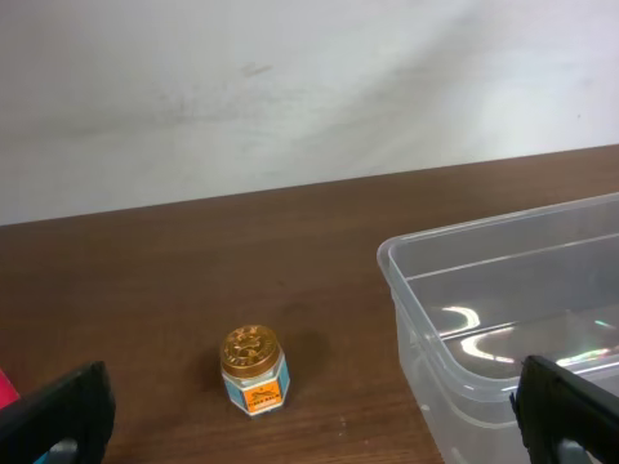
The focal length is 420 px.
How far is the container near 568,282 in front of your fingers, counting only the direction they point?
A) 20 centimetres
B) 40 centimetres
A
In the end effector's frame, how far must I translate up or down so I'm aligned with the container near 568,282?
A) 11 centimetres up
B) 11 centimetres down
B
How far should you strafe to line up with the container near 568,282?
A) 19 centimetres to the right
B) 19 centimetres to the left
A
